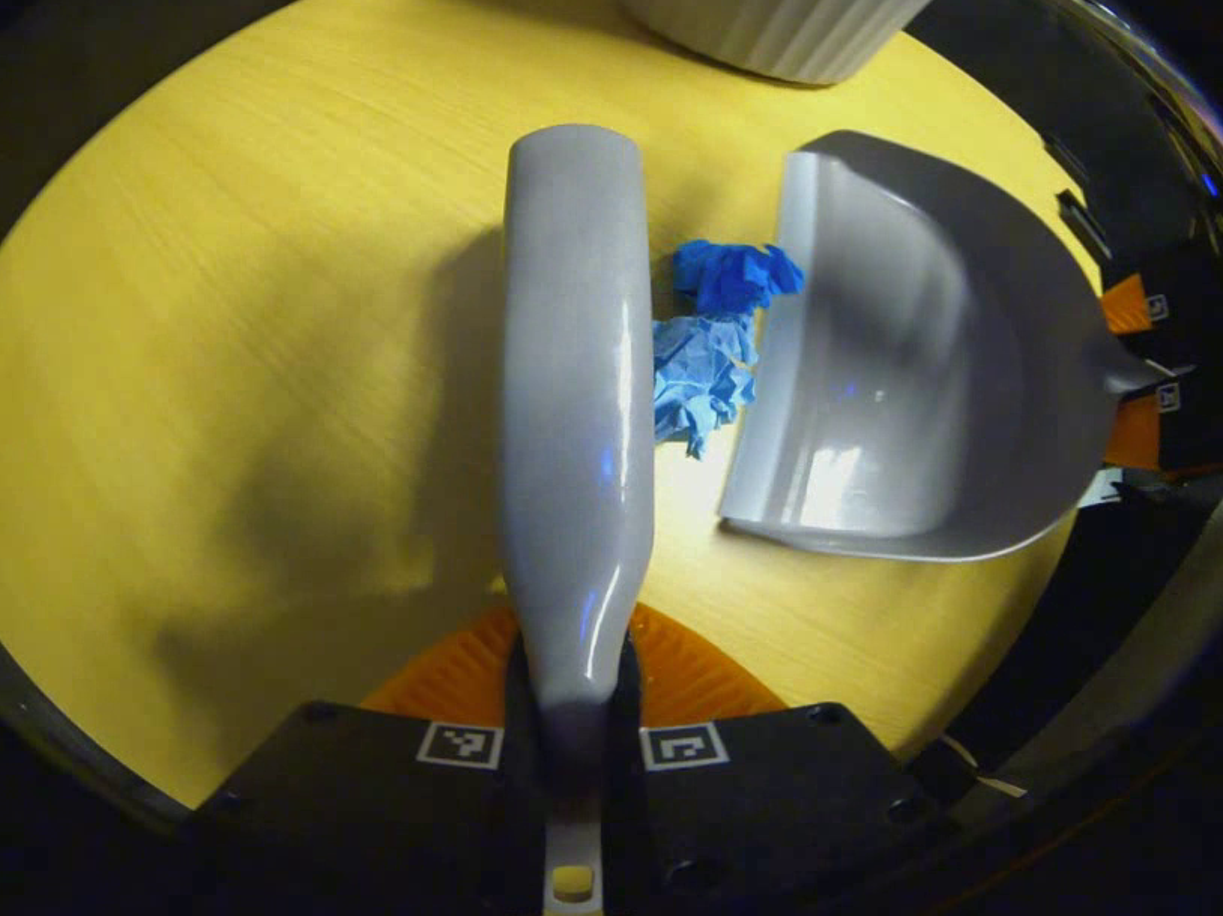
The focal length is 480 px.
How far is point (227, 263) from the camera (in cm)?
16.1
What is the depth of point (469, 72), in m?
0.188
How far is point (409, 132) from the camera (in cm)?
17.9
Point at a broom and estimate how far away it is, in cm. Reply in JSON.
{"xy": [577, 395], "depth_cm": 9.2}
